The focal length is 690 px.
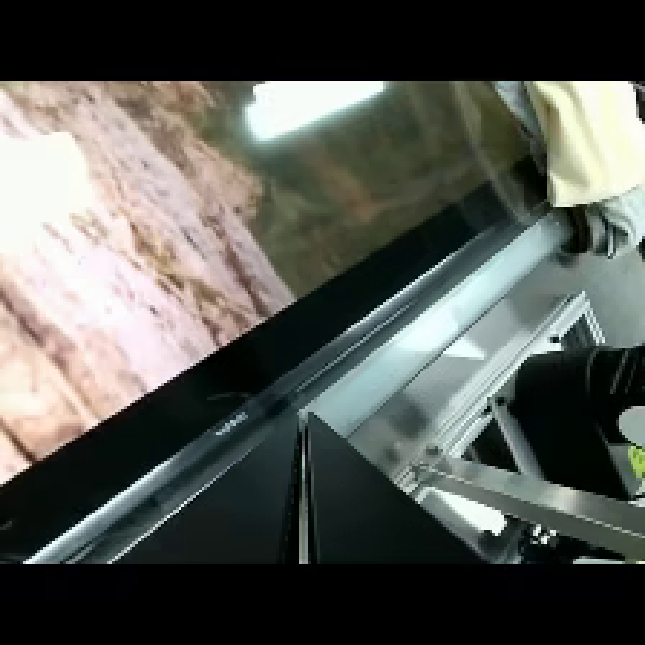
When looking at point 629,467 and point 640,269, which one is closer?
point 629,467

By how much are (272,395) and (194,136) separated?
192 mm

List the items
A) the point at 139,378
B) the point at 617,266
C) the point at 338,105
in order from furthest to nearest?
the point at 617,266, the point at 338,105, the point at 139,378

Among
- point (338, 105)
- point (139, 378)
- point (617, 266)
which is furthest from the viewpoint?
point (617, 266)

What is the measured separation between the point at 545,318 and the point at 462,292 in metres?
0.145

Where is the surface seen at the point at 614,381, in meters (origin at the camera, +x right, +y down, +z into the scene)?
(0.268, 0.041, 0.589)

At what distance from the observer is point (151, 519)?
1.369ft

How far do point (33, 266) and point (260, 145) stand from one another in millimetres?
208

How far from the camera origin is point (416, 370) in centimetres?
58.7

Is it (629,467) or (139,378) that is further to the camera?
(629,467)

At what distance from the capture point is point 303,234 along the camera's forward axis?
1.801ft

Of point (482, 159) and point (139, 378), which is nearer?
point (139, 378)

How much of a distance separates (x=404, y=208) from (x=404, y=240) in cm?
3.1

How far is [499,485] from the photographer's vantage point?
0.463 meters

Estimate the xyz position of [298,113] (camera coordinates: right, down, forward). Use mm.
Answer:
(-2, -177, 557)

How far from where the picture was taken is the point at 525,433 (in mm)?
640

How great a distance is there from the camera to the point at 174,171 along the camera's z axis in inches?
18.54

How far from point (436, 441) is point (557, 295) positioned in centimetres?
30.4

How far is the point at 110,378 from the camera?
1.382ft

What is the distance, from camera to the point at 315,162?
56.5 centimetres

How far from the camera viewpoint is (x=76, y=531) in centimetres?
39.6

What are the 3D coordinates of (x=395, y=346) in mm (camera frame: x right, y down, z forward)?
(79, 11, 575)
